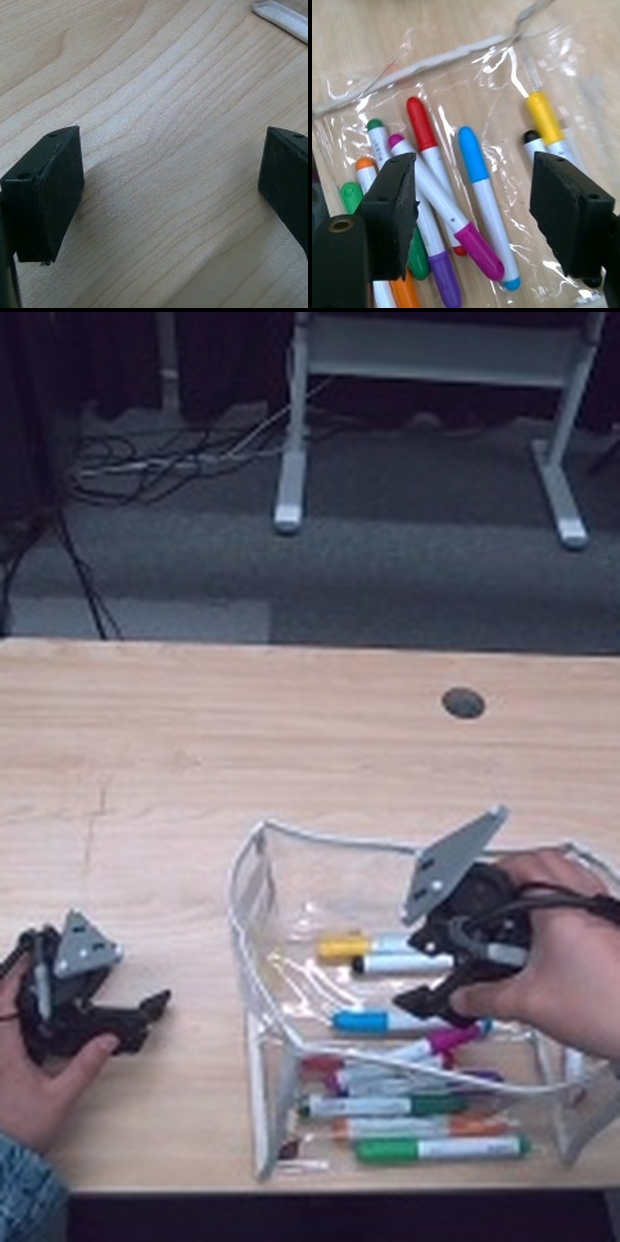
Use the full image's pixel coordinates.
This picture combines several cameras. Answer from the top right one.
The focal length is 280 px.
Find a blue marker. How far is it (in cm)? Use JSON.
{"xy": [484, 195], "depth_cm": 22.5}
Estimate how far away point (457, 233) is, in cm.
21.9
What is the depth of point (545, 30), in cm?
25.9
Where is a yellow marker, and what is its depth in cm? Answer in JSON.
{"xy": [547, 118], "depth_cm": 23.0}
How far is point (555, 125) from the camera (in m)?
0.229
